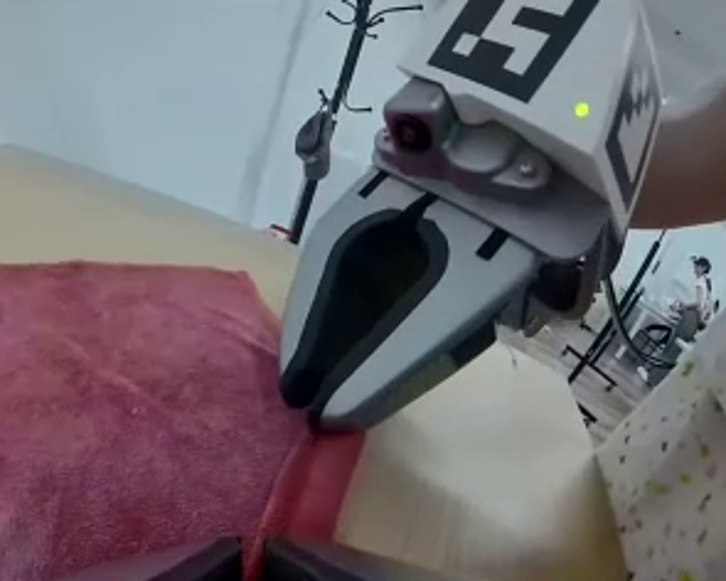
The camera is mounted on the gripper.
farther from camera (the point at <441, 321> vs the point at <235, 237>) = point at <235, 237>
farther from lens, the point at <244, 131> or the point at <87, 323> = point at <244, 131>
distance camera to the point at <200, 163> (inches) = 45.9
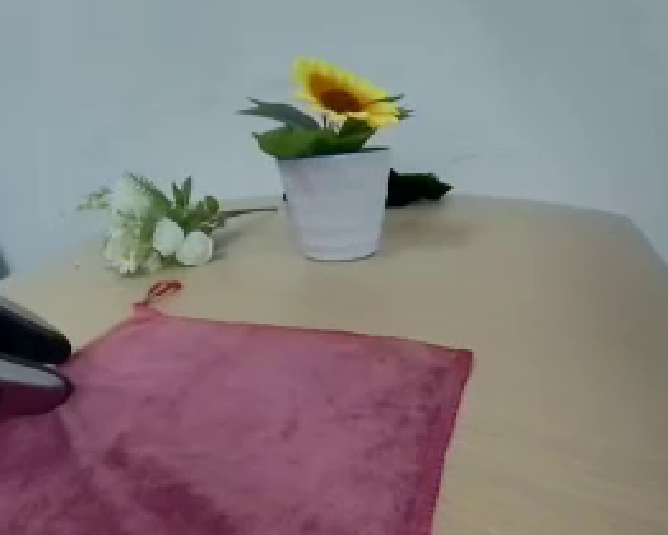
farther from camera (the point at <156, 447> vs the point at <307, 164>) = point at <307, 164>
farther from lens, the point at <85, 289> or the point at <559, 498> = point at <85, 289>
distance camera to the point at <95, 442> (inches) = 6.3
